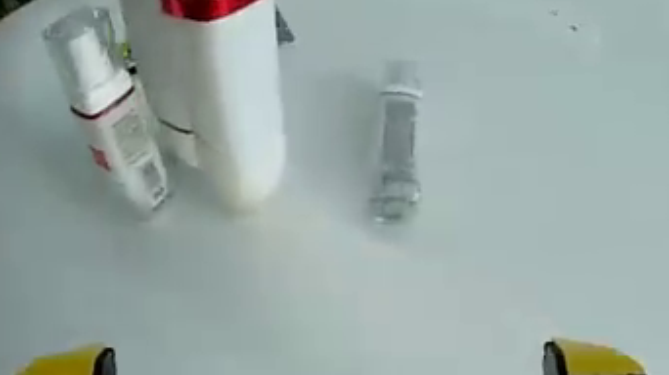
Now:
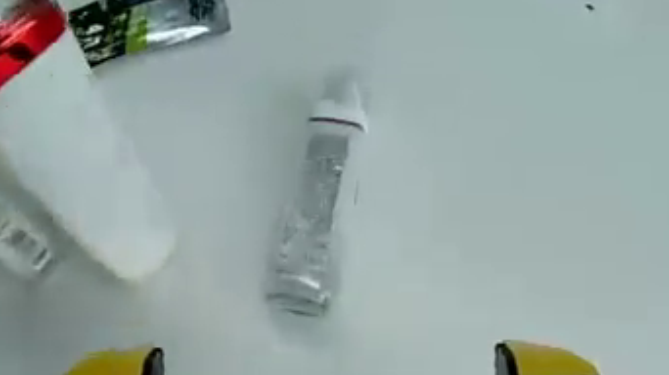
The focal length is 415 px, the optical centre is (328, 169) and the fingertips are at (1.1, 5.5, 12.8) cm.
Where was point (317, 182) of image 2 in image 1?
[399, 129]
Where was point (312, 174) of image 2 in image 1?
[394, 124]
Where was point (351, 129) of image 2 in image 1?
[414, 100]
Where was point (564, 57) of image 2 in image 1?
[559, 66]
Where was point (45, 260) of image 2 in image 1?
[163, 197]
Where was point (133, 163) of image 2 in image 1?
[280, 106]
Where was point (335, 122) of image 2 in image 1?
[402, 94]
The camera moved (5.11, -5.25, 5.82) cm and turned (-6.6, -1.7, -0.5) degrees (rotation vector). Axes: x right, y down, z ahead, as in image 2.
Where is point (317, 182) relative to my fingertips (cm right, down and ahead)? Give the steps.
In image 1: (399, 129)
Lens distortion: small
Corrected for the turn = (399, 129) rotated by (6.6, 1.7, 0.5) degrees = (414, 80)
Parallax in y = 80 - 182 = -102 px
Pixels from centre = 80 - 169 = -89 px
Depth = (focal length * move down - pixels from centre * move ahead) / parallax = (415 * (-5.25) - (-89) * 5.82) / (-102) = (-2178.75 - (-517.98)) / (-102) = -1660.77 / (-102) = 16.3 cm
Right of the camera = (x - centre x) * depth / focal length = (317 - 328) * 16.3 / 415 = -0.4 cm
Down from the camera = (y - centre y) * depth / focal length = (182 - 169) * 16.3 / 415 = 0.5 cm
From the fingertips = (right, down, depth) - fingertips = (-0.4, 0.5, 16.3) - (1.1, 5.5, 12.8) = (-1.5, -5.0, 3.5) cm
If I closed now, would that point be between the fingertips? no
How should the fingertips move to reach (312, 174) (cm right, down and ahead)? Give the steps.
In image 1: (394, 124)
Lens distortion: small
Corrected for the turn = (394, 124) rotated by (6.6, 1.7, 0.5) degrees = (409, 75)
Parallax in y = 75 - 174 = -99 px
Pixels from centre = 75 - 169 = -94 px
Depth = (focal length * move down - pixels from centre * move ahead) / parallax = (415 * (-5.25) - (-94) * 5.82) / (-99) = (-2178.75 - (-547.08)) / (-99) = -1631.67 / (-99) = 16.5 cm
Right of the camera = (x - centre x) * depth / focal length = (312 - 328) * 16.5 / 415 = -0.6 cm
Down from the camera = (y - centre y) * depth / focal length = (174 - 169) * 16.5 / 415 = 0.2 cm
From the fingertips = (right, down, depth) - fingertips = (-0.6, 0.2, 16.5) - (1.1, 5.5, 12.8) = (-1.7, -5.3, 3.7) cm
If I closed now, would that point be between the fingertips? no
